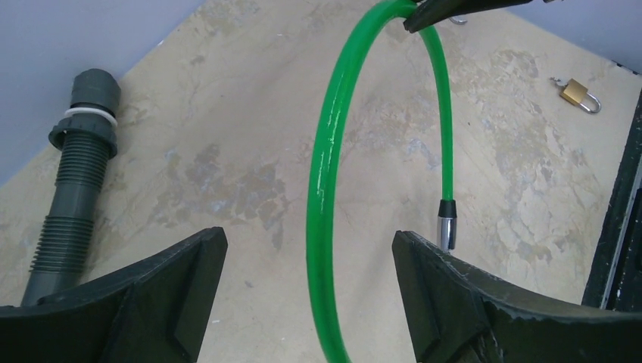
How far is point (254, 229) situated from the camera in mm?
415

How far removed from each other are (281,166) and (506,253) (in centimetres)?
32.2

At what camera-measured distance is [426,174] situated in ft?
1.512

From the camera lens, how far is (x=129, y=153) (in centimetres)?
43.8

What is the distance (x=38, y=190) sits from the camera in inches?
16.15

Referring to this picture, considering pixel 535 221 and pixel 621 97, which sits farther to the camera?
pixel 621 97

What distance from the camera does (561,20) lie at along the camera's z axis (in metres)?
0.596

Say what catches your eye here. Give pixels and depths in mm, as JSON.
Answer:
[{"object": "lock", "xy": [577, 92], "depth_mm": 522}]

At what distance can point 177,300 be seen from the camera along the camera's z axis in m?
0.101

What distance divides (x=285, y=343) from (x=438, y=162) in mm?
313

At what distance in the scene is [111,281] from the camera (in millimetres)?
84

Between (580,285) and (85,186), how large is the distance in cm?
62.8

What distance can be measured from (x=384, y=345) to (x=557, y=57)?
0.557 meters

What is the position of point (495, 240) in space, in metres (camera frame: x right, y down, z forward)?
(0.228, 0.077, 0.434)

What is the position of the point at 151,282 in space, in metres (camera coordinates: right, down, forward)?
(-0.046, 0.026, 0.086)

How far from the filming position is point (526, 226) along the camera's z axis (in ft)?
1.459

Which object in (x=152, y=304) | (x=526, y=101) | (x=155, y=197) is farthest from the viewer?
(x=526, y=101)

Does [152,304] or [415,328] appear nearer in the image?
[152,304]
